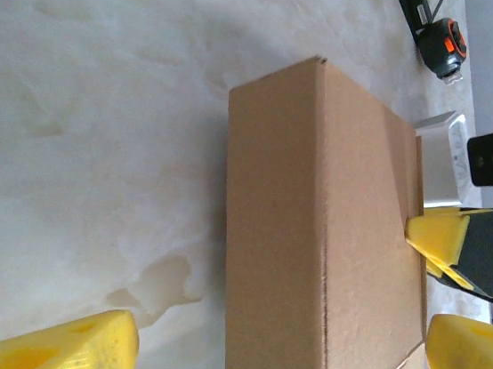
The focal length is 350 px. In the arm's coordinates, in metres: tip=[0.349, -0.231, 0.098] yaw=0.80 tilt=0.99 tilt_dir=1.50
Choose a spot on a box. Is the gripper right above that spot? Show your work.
Box: pixel (320, 254)
Where the gripper would land: (135, 298)
Offset right in the picture ≈ 0.038 m
Offset up in the picture ≈ 0.019 m
Picture right, in the arm's axes = (cos(yaw), sin(yaw)) = (cos(0.80), sin(0.80)) = (0.697, 0.717)
Picture up, in the arm's axes = (-sin(yaw), cos(yaw)) = (-0.717, 0.697)
Move = offset right × picture right + offset up × picture up = 0.038 × (0.697, 0.717) + 0.019 × (-0.717, 0.697) = (0.013, 0.040) m
Goal = tip + move = (0.349, -0.231) + (0.013, 0.040) = (0.362, -0.191) m
Distance to move = √(0.013² + 0.040²) = 0.042 m
Lined up (within 0.02 m)? 0.042 ≥ 0.02, so no
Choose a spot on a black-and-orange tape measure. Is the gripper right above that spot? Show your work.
Black-and-orange tape measure: pixel (442, 46)
Where the gripper would land: (135, 298)
Offset right in the picture ≈ 0.303 m
Offset up in the picture ≈ 0.233 m
Picture right, in the arm's axes = (cos(yaw), sin(yaw)) = (cos(0.80), sin(0.80)) = (0.697, 0.717)
Picture up, in the arm's axes = (-sin(yaw), cos(yaw)) = (-0.717, 0.697)
Move = offset right × picture right + offset up × picture up = 0.303 × (0.697, 0.717) + 0.233 × (-0.717, 0.697) = (0.044, 0.380) m
Goal = tip + move = (0.349, -0.231) + (0.044, 0.380) = (0.393, 0.149) m
Distance to move = √(0.044² + 0.380²) = 0.383 m
Lined up (within 0.02 m)? 0.383 ≥ 0.02, so no
